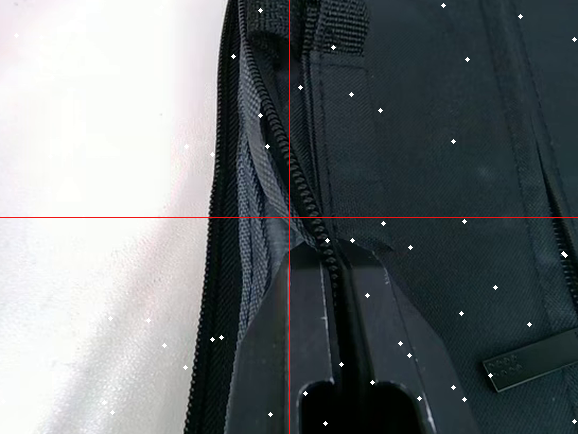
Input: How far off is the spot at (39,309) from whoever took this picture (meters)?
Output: About 0.109 m.
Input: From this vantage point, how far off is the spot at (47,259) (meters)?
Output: Roughly 0.114 m.
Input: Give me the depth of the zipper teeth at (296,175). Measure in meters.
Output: Roughly 0.091 m from the viewpoint.
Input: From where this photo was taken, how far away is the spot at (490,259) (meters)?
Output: Approximately 0.129 m.
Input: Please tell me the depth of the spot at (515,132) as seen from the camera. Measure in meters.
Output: The depth is 0.150 m.
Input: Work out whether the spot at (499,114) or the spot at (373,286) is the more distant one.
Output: The more distant is the spot at (499,114).
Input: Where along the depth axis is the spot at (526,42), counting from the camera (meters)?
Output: Maybe 0.165 m.
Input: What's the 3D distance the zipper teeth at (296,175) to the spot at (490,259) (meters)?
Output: About 0.075 m apart.
